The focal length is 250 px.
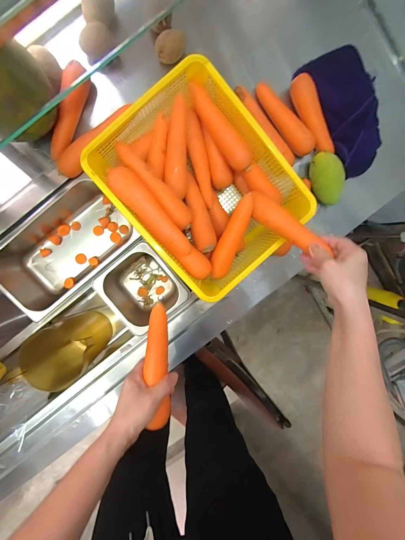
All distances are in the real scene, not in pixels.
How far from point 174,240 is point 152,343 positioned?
6.57 inches

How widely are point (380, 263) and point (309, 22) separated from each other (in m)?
1.171

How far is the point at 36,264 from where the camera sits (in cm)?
62.8

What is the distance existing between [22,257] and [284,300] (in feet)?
4.264

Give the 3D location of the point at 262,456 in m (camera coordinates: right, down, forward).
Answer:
(0.367, 1.136, 1.550)

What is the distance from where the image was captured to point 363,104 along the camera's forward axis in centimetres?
53.0

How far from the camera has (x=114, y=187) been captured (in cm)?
41.1

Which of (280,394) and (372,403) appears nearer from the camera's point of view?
(372,403)

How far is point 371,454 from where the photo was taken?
0.935 feet

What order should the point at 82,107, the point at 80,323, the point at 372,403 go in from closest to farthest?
the point at 372,403
the point at 82,107
the point at 80,323

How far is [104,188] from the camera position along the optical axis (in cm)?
43.0

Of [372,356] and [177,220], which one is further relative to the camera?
[177,220]

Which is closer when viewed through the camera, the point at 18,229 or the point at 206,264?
the point at 206,264

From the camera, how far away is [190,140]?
1.539 feet

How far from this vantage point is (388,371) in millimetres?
1575

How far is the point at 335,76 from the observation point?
0.546 metres

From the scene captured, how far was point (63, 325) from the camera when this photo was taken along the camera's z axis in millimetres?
633

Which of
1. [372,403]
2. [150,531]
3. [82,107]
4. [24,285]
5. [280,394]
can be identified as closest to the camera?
[372,403]

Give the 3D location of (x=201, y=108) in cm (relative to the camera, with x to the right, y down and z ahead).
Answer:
(-0.1, -28.9, 45.7)

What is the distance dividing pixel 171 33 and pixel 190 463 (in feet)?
2.854

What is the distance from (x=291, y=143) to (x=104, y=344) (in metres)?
0.710

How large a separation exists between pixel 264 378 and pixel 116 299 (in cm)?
128.9

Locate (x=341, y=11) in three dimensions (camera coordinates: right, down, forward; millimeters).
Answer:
(418, -779, 767)
